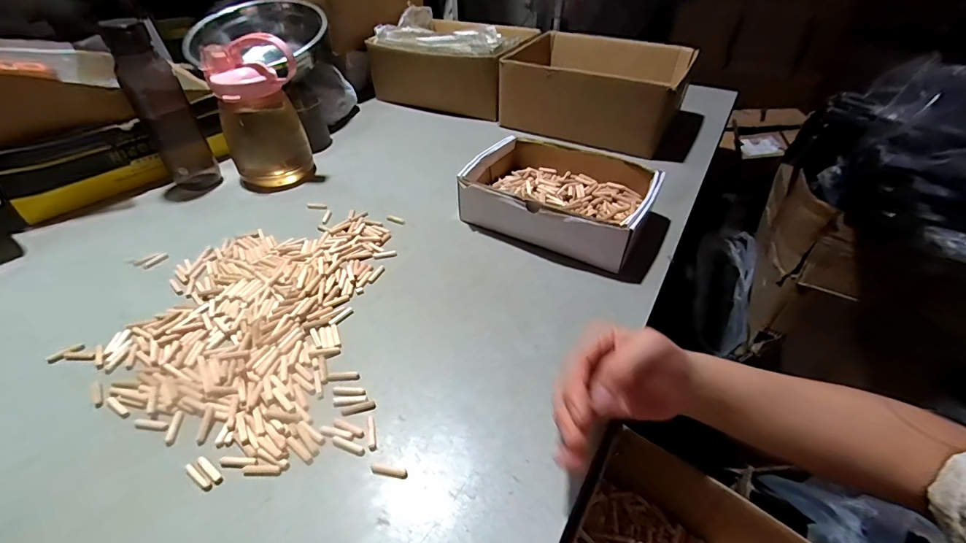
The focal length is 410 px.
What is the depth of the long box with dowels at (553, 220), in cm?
57.7
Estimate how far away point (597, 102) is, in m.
0.802
